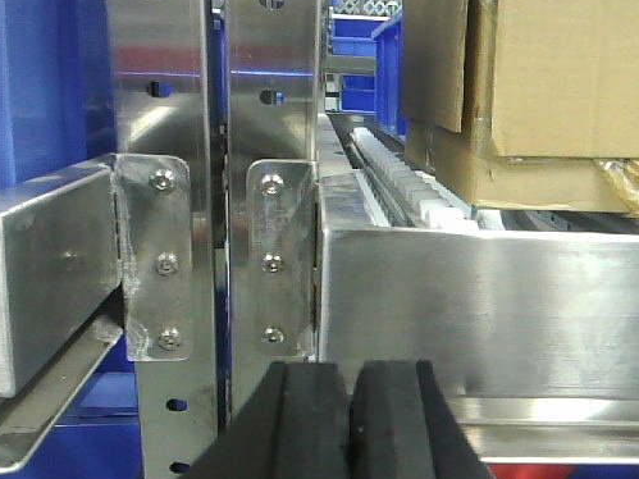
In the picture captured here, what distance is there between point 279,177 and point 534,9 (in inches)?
6.87

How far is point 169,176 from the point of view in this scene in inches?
13.01

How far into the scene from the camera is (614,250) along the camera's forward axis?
0.827 ft

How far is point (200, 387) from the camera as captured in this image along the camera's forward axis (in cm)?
39.2

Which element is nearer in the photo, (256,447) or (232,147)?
(256,447)

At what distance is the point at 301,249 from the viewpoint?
0.378 metres

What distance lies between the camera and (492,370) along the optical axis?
254 millimetres

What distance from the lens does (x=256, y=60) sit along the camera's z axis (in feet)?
1.057

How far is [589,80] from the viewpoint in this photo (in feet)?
1.158

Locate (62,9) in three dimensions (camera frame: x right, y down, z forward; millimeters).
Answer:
(-151, -135, 376)

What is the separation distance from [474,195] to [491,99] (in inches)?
2.54

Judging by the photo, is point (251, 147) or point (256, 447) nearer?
point (256, 447)

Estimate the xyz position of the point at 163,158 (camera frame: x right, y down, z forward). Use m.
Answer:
(-0.080, -0.042, 0.328)

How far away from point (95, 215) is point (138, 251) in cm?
3.4

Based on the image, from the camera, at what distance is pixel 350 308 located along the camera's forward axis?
0.251 meters

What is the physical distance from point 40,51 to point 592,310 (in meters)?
0.303

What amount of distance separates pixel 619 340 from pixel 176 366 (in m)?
0.235

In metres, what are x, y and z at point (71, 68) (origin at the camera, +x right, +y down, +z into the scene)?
(-0.149, -0.103, 0.384)

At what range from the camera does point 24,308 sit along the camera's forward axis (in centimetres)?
25.5

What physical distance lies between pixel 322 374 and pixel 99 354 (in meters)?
0.276

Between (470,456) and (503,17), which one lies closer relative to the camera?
(470,456)
